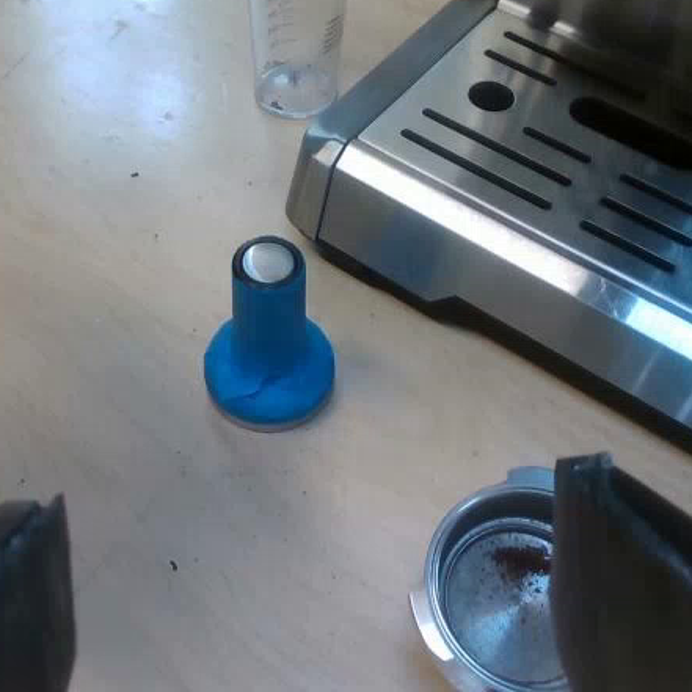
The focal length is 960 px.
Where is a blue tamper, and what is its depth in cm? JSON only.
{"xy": [269, 361], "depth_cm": 34.9}
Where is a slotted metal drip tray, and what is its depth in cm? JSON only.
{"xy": [548, 138], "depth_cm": 38.1}
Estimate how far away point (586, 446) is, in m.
0.364
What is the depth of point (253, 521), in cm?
34.4
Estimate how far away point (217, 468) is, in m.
0.356
